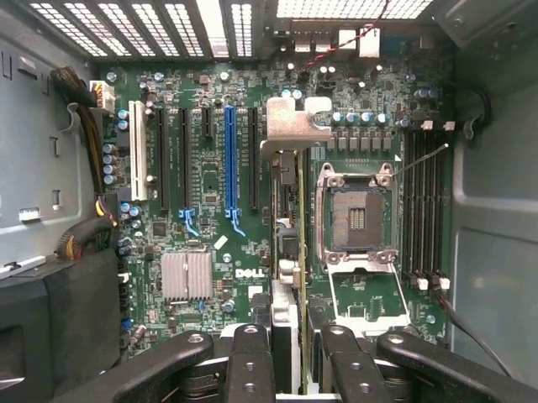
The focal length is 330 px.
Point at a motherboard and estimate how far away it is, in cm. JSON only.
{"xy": [212, 214], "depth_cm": 30.3}
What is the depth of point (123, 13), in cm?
21.0
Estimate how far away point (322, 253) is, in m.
0.305
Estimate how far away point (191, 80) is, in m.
0.295
